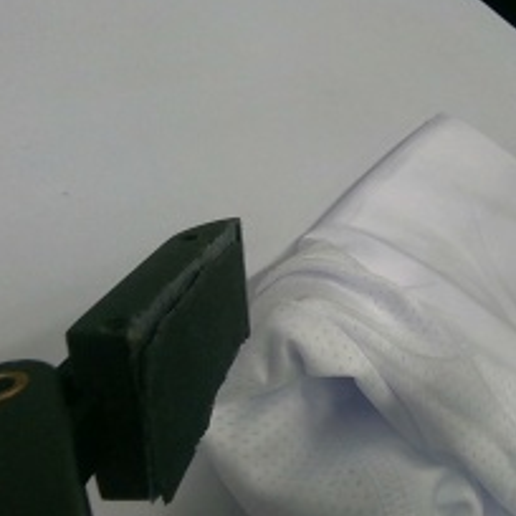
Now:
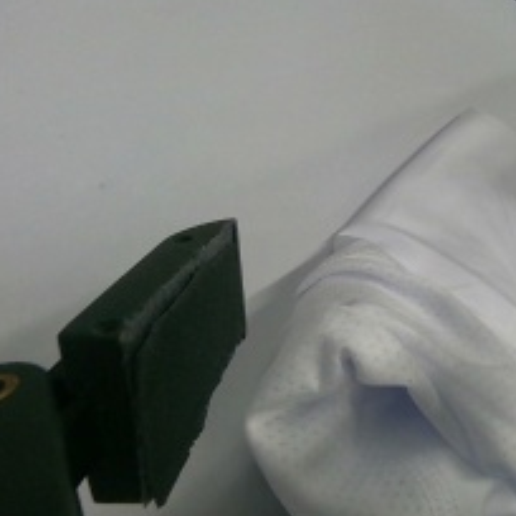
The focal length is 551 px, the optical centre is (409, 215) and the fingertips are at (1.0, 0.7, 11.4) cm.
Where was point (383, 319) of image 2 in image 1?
[331, 314]
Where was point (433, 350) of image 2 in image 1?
[381, 342]
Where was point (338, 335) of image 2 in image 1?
[284, 329]
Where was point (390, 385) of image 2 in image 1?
[338, 377]
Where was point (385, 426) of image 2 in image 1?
[338, 418]
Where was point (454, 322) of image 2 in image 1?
[407, 317]
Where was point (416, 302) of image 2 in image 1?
[369, 298]
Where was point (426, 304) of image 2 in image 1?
[380, 300]
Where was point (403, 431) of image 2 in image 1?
[356, 422]
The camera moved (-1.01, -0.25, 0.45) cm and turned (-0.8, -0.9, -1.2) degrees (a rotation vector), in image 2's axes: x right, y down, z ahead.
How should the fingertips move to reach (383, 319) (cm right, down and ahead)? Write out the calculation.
Same point in image 1: (331, 314)
Lens distortion: small
Without the rotation = (331, 314) rotated by (0.8, 0.9, 1.2) degrees = (338, 304)
Disparity in x = 338 - 383 = -45 px
Pixels from centre = 338 - 409 = -71 px
Depth = (focal length * move right - pixels from centre * move ahead) / disparity = (551 * (-1.01) - (-71) * 0.45) / (-45) = (-556.51 - (-31.95)) / (-45) = -524.56 / (-45) = 11.7 cm
Right of the camera = (x - centre x) * depth / focal length = (383 - 409) * 11.7 / 551 = -0.6 cm
Down from the camera = (y - centre y) * depth / focal length = (319 - 215) * 11.7 / 551 = 2.2 cm
From the fingertips = (right, down, depth) - fingertips = (-0.6, 2.2, 11.7) - (1.0, 0.7, 11.4) = (-1.6, 1.5, 0.3) cm
Between the fingers? maybe
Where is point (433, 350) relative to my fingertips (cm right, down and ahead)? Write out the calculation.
Same point in image 1: (381, 342)
Lens distortion: small
Without the rotation = (381, 342) rotated by (0.8, 0.9, 1.2) degrees = (387, 333)
Disparity in x = 387 - 433 = -46 px
Pixels from centre = 387 - 409 = -22 px
Depth = (focal length * move right - pixels from centre * move ahead) / disparity = (551 * (-1.01) - (-22) * 0.45) / (-46) = (-556.51 - (-9.9)) / (-46) = -546.61 / (-46) = 11.9 cm
Right of the camera = (x - centre x) * depth / focal length = (433 - 409) * 11.9 / 551 = 0.5 cm
Down from the camera = (y - centre y) * depth / focal length = (350 - 215) * 11.9 / 551 = 2.9 cm
From the fingertips = (right, down, depth) - fingertips = (0.5, 2.9, 11.9) - (1.0, 0.7, 11.4) = (-0.5, 2.2, 0.5) cm
Between the fingers? no
